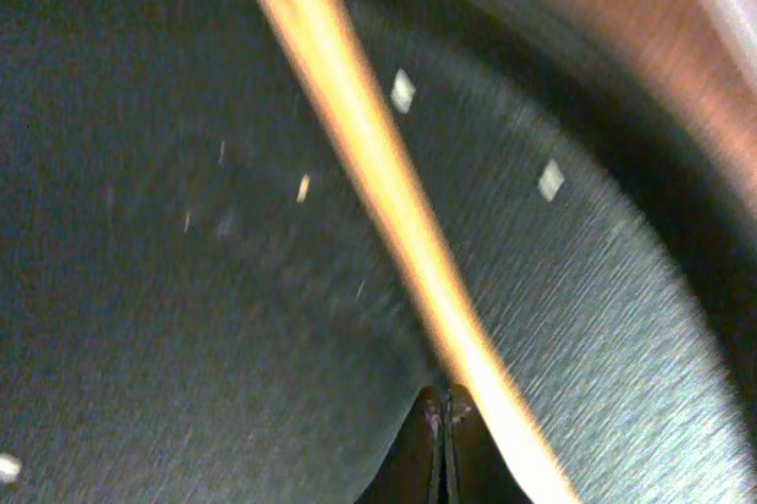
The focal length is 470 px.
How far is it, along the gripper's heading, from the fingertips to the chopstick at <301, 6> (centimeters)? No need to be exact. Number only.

6

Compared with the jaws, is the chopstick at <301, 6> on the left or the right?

left

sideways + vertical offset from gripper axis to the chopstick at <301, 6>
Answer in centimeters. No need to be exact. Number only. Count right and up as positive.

(-3, 7)

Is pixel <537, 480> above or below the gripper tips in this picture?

below

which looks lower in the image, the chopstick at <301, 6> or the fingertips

the fingertips

